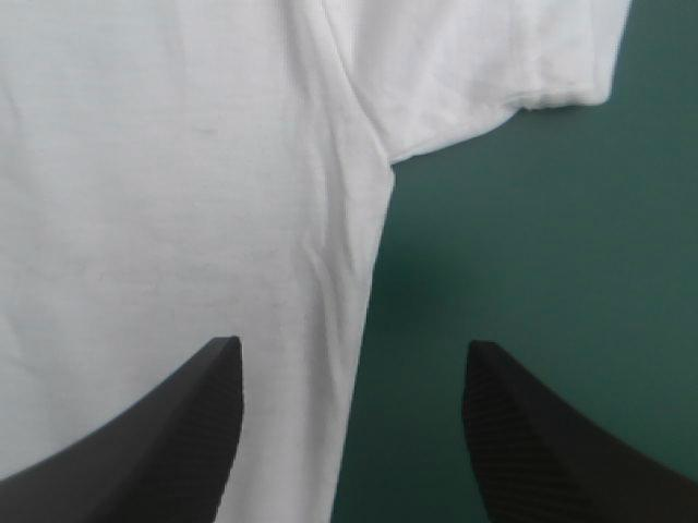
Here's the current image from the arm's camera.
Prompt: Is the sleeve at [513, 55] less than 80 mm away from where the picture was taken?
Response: No

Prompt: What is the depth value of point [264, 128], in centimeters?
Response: 17.5

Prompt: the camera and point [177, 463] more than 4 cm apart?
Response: Yes

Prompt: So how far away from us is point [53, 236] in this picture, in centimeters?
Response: 17.7

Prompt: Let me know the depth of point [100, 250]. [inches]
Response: 7.0

